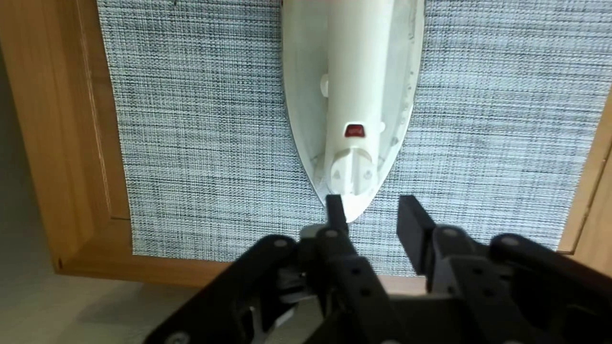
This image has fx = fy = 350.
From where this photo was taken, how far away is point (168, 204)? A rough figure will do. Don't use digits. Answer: Thirty-seven centimetres
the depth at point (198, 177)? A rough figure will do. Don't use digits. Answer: Thirty-six centimetres
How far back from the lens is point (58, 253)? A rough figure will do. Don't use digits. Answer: Forty centimetres
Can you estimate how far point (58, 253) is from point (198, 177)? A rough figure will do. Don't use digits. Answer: Twenty centimetres
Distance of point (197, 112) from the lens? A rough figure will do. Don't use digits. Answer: Thirty-three centimetres
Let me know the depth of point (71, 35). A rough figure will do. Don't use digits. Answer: Thirty-two centimetres
